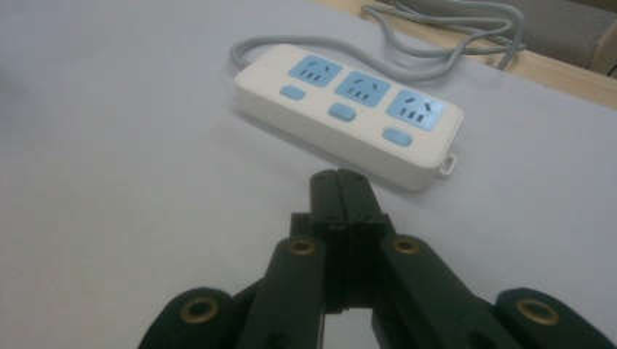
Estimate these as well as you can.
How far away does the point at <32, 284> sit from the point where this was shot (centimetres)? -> Roughly 17.6 cm.
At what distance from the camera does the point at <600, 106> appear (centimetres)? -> Roughly 28.0 cm.
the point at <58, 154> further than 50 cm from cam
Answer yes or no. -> No.
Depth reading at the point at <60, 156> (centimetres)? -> Roughly 23.3 cm.
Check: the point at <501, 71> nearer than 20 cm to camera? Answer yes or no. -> No.
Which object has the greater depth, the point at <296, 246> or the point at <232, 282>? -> The point at <232, 282>.
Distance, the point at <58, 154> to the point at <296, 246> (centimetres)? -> Roughly 24.5 cm.
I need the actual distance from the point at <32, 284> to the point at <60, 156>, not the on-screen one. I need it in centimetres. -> Roughly 9.8 cm.
